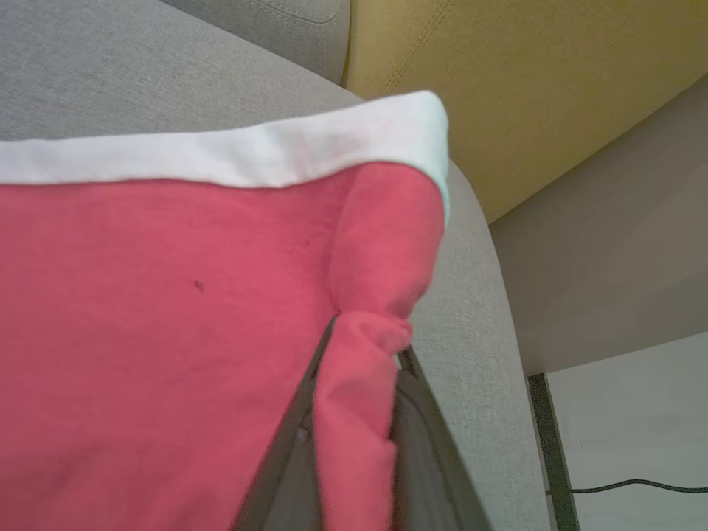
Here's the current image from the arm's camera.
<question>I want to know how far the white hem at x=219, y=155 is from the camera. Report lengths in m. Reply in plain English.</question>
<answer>Depth: 0.203 m.</answer>
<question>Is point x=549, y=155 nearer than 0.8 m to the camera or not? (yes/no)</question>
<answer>yes</answer>
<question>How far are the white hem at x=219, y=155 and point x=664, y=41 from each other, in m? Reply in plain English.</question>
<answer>It comes to 0.421 m.</answer>
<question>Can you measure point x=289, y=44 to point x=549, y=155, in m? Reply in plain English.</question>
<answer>Just about 0.331 m.</answer>
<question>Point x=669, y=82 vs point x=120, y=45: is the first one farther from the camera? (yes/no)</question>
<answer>yes</answer>
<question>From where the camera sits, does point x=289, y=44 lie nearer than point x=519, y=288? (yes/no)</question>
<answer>yes</answer>
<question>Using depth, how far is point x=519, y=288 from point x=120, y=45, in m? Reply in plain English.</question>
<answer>I get 0.524 m.</answer>
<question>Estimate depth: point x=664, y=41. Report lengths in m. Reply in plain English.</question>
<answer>About 0.342 m from the camera.</answer>
